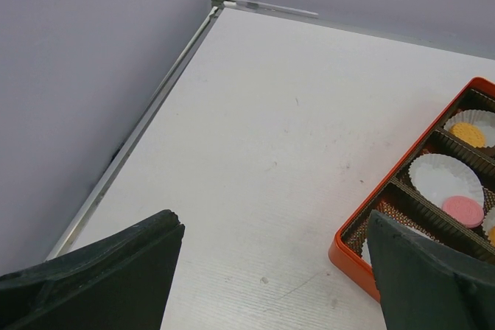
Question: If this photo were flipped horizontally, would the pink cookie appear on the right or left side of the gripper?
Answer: left

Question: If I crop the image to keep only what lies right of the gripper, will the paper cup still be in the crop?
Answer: yes

